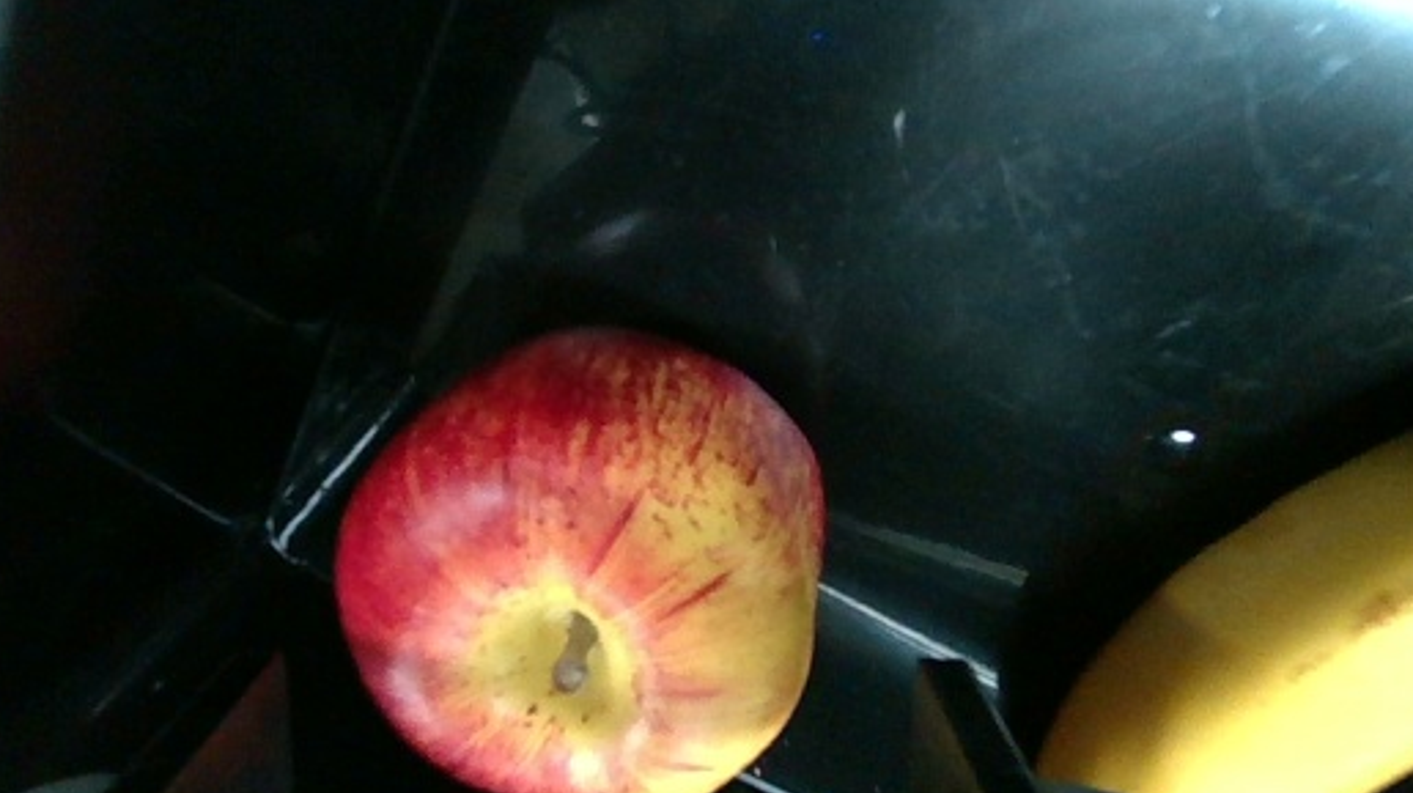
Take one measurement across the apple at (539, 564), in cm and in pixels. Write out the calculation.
Physical span ≈ 6.7 cm
Edges: (338, 543), (813, 593)
Apparent span = sqrt((813 - 338)^2 + (593 - 543)^2) = 478 px
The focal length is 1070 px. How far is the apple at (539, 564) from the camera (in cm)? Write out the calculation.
Depth = focal length * physical span / apparent span = 1070 * 6.7 / 478 = 15.0 cm
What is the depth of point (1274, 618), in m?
0.167
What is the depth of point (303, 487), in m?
0.220
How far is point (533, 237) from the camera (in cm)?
19.4
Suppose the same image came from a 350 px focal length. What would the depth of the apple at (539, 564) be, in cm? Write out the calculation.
Depth = focal length * physical span / apparent span = 350 * 6.7 / 478 = 4.9 cm
